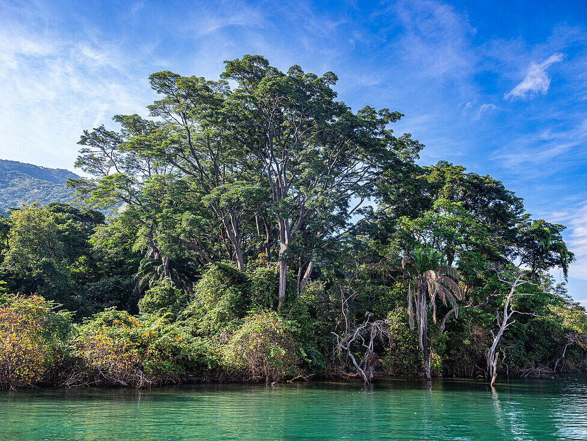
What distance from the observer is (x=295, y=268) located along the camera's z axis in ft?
90.1

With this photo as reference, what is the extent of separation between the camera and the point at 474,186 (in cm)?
3116

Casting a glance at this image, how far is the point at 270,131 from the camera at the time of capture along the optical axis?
23729 millimetres

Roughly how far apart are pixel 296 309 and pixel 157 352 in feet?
28.1

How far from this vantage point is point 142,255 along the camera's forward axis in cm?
3145

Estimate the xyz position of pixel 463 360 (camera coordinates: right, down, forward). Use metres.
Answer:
(10.16, 8.36, 23.61)

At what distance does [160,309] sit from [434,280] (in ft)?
52.5

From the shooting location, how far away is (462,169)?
3097 cm

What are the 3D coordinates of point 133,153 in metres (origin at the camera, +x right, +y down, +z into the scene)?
(-10.84, -4.52, 26.33)

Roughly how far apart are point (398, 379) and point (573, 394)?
7.93 meters

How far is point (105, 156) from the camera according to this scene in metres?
27.6

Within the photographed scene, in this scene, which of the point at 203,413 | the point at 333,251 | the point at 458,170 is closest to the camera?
the point at 203,413

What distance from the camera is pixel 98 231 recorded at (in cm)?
2631

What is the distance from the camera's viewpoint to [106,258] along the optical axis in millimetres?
31121

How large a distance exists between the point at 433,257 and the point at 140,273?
20061 millimetres

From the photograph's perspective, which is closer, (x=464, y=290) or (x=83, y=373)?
(x=83, y=373)

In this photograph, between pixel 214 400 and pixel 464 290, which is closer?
pixel 214 400

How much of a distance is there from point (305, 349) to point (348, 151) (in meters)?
12.0

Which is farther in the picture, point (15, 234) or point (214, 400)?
point (15, 234)

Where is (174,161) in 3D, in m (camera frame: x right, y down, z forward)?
(-7.67, -3.80, 25.14)

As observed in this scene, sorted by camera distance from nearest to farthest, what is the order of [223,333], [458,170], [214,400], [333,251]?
[214,400] → [223,333] → [333,251] → [458,170]

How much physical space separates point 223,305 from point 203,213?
22.1 feet

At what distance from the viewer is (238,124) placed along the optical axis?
2376 centimetres
